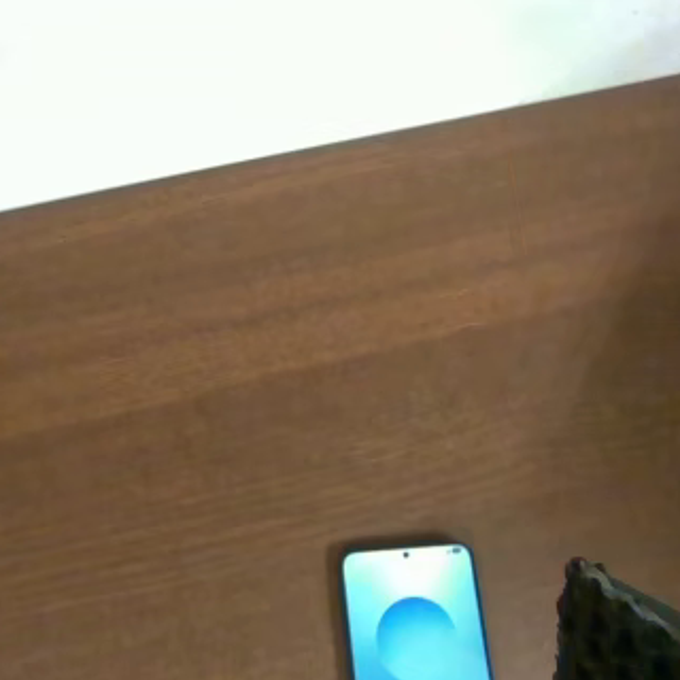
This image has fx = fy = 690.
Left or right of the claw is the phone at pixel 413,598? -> My answer: right.
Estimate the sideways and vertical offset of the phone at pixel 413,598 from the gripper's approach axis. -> Move the gripper 9.7 cm to the right and 21.0 cm down.
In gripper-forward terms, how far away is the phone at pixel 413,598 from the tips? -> About 21.4 cm.
